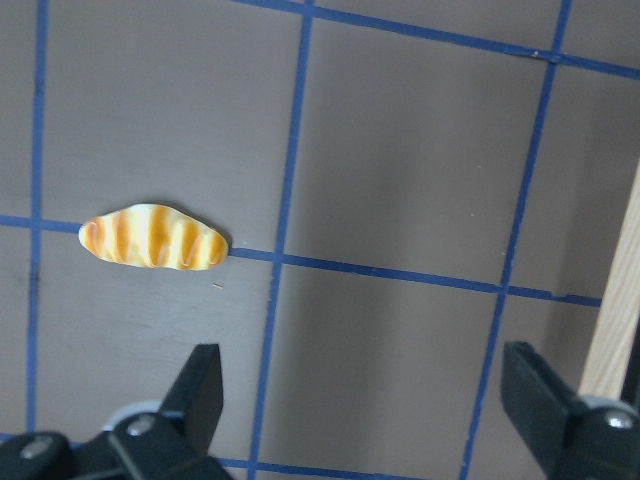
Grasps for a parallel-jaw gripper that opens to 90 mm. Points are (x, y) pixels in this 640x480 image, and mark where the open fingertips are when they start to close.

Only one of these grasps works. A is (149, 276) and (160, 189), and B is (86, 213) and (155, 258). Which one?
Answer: A

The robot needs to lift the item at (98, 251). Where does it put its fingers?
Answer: [[157, 273], [160, 192]]

